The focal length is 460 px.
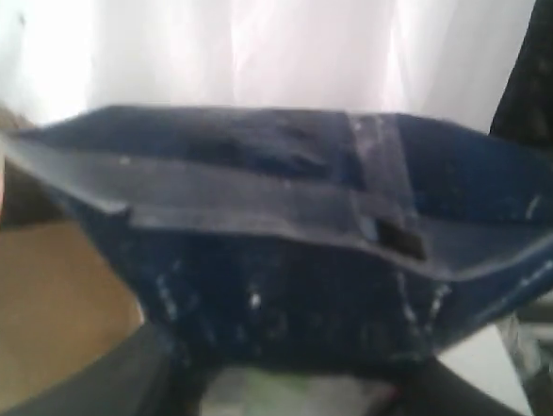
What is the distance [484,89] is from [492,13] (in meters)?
0.12

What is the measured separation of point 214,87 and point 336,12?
22.3 cm

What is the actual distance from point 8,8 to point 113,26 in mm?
157

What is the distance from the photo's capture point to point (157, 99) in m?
0.76

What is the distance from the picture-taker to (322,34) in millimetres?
676

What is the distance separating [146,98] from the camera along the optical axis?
762 mm

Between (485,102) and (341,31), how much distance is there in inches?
10.44

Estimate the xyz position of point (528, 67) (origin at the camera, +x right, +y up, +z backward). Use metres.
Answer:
(0.472, 0.264, -0.869)

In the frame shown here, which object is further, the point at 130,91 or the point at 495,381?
the point at 130,91

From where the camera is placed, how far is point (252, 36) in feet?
2.24

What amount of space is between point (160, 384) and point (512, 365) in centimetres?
48.5

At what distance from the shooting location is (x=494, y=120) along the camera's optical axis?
760mm

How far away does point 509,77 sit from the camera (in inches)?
27.90

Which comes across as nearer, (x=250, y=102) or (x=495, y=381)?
(x=495, y=381)

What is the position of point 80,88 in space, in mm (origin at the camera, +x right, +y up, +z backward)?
(-322, 197, -757)

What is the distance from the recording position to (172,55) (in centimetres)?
71.0

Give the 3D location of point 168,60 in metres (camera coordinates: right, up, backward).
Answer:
(-0.169, 0.230, -0.717)

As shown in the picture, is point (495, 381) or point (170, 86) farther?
point (170, 86)

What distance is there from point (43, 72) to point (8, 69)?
5.9 cm

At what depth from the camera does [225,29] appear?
679 mm

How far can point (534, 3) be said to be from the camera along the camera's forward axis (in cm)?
63.6
